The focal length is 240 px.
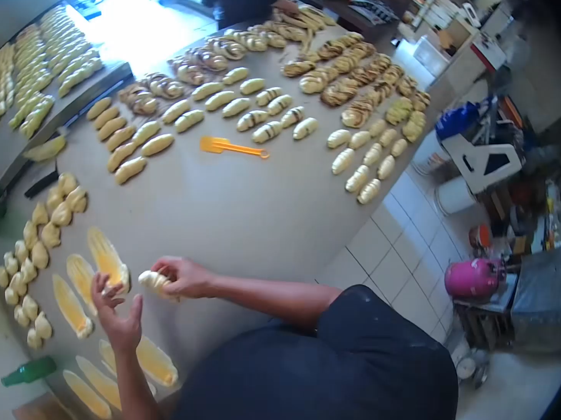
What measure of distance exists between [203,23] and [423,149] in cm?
341.1

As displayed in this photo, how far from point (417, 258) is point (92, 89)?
2.179 m

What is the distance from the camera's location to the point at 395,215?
164.5cm

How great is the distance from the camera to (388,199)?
1666 millimetres

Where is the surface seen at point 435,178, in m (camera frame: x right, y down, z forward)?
(1.352, -0.270, 1.710)

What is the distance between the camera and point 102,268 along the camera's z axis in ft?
1.536

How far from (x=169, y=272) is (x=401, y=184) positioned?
1.774 meters

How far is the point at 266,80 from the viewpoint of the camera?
2.515 feet

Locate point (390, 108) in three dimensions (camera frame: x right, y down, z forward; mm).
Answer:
(429, -374, 766)

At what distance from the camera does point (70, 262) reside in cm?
44.2

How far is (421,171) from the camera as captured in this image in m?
1.688

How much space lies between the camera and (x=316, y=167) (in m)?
0.667

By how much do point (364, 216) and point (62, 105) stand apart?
1.061m

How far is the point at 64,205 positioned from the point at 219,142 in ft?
1.626

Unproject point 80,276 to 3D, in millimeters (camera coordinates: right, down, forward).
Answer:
(-522, 181, 441)

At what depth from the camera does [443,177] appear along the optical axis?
1697 mm

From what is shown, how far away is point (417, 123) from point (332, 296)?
30.01 inches

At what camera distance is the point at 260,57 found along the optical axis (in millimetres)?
791
